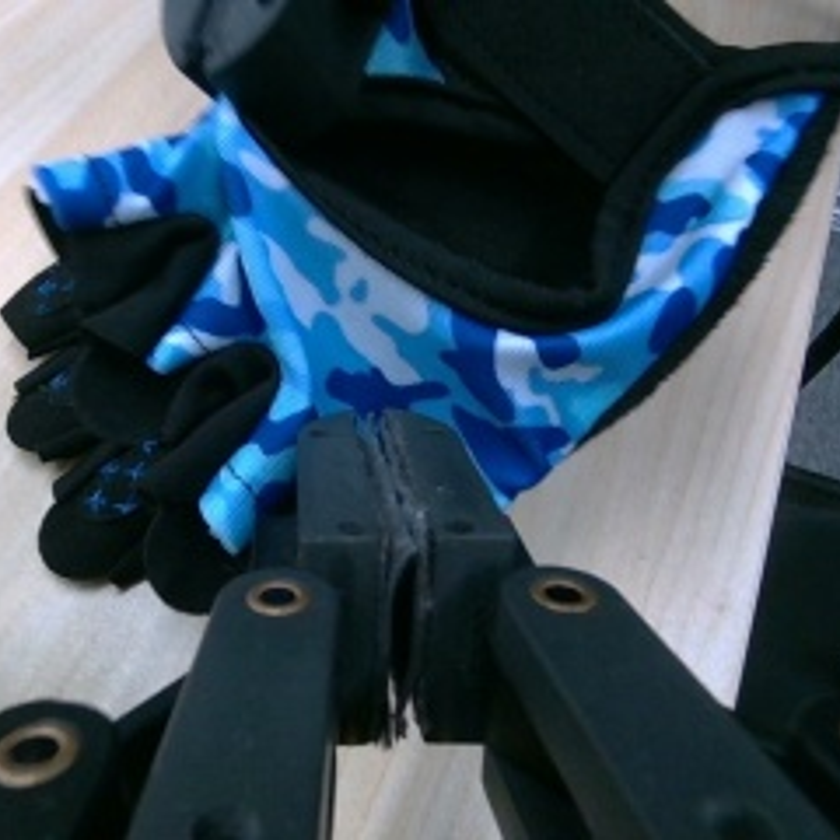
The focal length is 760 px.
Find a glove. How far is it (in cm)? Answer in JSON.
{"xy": [474, 278], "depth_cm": 9.9}
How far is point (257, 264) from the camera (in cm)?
10.8
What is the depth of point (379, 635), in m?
0.074
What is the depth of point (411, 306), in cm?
10.2
